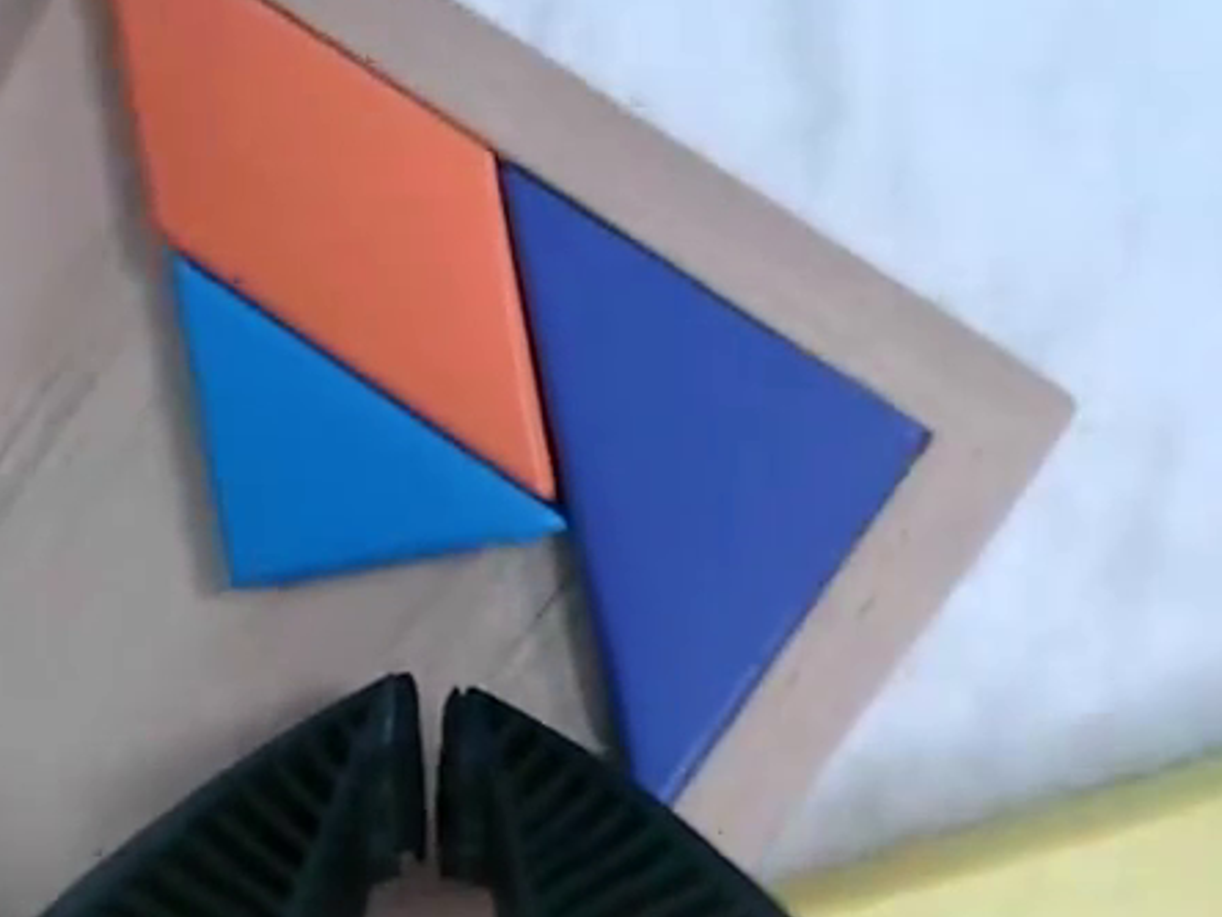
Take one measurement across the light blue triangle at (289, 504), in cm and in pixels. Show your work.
True span ≈ 2.5 cm
Edges: (235, 585), (371, 385)
Apparent span = sqrt((371 - 235)^2 + (585 - 385)^2) = 242 px
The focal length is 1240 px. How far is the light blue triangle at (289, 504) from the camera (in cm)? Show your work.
Depth = focal length * true span / apparent span = 1240 * 2.5 / 242 = 12.8 cm
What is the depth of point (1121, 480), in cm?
12.5
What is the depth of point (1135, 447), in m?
0.12
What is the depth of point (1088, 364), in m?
0.12
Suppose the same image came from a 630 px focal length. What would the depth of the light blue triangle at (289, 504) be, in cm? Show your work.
Depth = focal length * true span / apparent span = 630 * 2.5 / 242 = 6.5 cm
